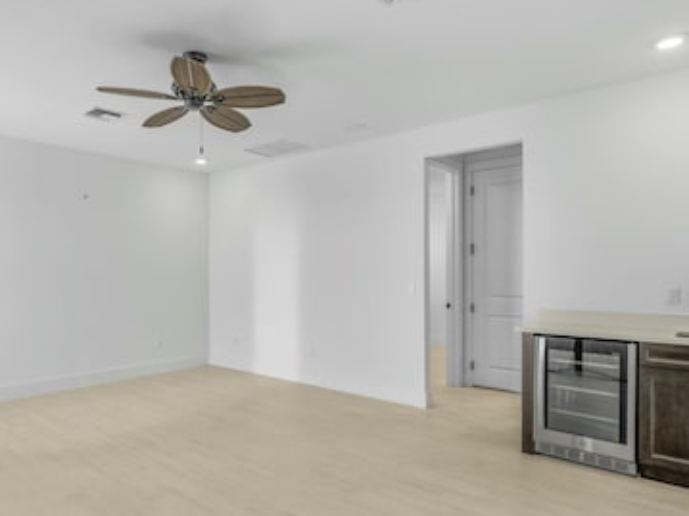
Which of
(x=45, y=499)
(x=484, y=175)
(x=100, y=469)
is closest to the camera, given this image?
(x=45, y=499)

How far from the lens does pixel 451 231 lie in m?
6.44

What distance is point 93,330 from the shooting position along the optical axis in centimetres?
580

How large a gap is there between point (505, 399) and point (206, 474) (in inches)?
139

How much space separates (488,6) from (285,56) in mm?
1271

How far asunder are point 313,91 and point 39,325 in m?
3.97

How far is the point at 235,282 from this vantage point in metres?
6.99

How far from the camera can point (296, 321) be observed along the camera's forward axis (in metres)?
6.31

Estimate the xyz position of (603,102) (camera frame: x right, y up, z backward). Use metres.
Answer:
(1.98, 1.21, -4.38)

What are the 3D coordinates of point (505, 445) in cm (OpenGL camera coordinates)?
(122, -148, -415)

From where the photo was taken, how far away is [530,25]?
3.24 metres

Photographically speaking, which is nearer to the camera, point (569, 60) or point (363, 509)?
point (363, 509)

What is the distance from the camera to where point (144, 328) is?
6384 millimetres

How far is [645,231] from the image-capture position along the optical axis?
4185mm

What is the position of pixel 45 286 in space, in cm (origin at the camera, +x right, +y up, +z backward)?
(-340, -33, -536)

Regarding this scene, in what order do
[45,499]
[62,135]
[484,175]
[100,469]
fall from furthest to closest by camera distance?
[484,175]
[62,135]
[100,469]
[45,499]

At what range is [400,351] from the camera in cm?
543

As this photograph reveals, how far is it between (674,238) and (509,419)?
2026 millimetres

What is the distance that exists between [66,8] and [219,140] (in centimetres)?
280

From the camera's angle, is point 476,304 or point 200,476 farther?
point 476,304

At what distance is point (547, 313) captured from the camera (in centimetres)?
453

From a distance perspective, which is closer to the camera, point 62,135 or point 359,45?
point 359,45

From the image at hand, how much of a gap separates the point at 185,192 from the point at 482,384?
4.59 meters
